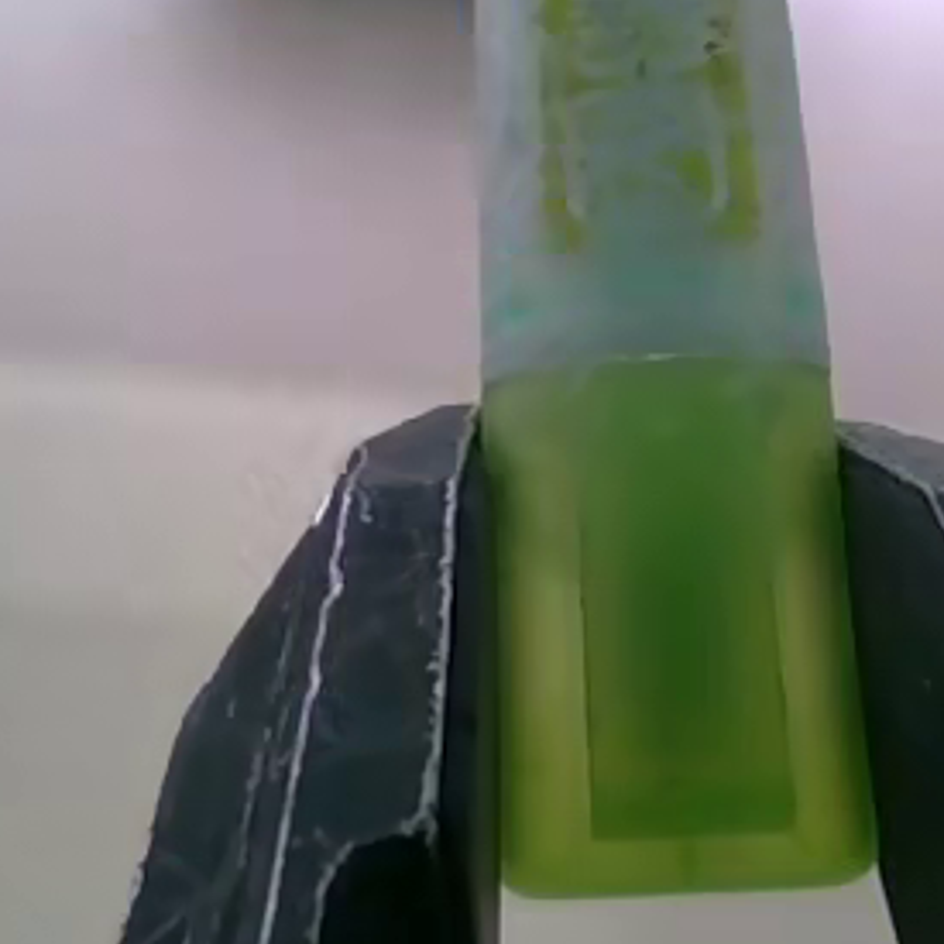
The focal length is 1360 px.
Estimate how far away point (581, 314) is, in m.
0.09
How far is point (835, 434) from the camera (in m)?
0.09
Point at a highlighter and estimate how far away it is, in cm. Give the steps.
Position in the image: (653, 245)
Edges: (483, 236), (813, 221)
Size in the image = √((813 − 483)² + (236 − 221)²) = 330 px
Real size ≈ 2.3 cm
Depth = focal length × real size / size in the image = 1360 × 2.3 / 330 = 9.5 cm
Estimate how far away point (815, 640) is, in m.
0.09
